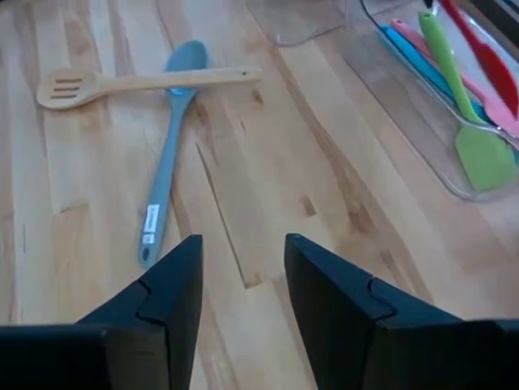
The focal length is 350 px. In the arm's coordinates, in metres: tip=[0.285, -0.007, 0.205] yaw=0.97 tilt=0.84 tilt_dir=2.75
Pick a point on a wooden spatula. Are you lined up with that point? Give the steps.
Wooden spatula: pixel (144, 81)
Going straight down, the gripper lands at: (286, 324)
Gap right in the picture ≈ -0.141 m
Gap up in the picture ≈ 0.268 m
Picture right, in the arm's axes = (cos(yaw), sin(yaw)) = (cos(0.97), sin(0.97)) = (0.565, 0.825)
Picture up, in the arm's axes = (-sin(yaw), cos(yaw)) = (-0.825, 0.565)
Move = gap right * picture right + gap up * picture up = -0.141 * (0.565, 0.825) + 0.268 * (-0.825, 0.565) = (-0.301, 0.035) m
Goal = tip + move = (0.285, -0.007) + (-0.301, 0.035) = (-0.016, 0.028) m
Length of the move = sqrt((-0.301)^2 + 0.035^2) = 0.303 m
Lined up (within 0.02 m)? 0.303 >= 0.02, so no
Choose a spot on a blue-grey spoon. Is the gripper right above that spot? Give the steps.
Blue-grey spoon: pixel (172, 142)
Going straight down, the gripper lands at: (286, 324)
Gap right in the picture ≈ -0.106 m
Gap up in the picture ≈ 0.186 m
Picture right, in the arm's axes = (cos(yaw), sin(yaw)) = (cos(0.97), sin(0.97)) = (0.565, 0.825)
Picture up, in the arm's axes = (-sin(yaw), cos(yaw)) = (-0.825, 0.565)
Move = gap right * picture right + gap up * picture up = -0.106 * (0.565, 0.825) + 0.186 * (-0.825, 0.565) = (-0.213, 0.018) m
Goal = tip + move = (0.285, -0.007) + (-0.213, 0.018) = (0.072, 0.011) m
Length of the move = sqrt((-0.213)^2 + 0.018^2) = 0.214 m
Lined up (within 0.02 m)? 0.214 >= 0.02, so no
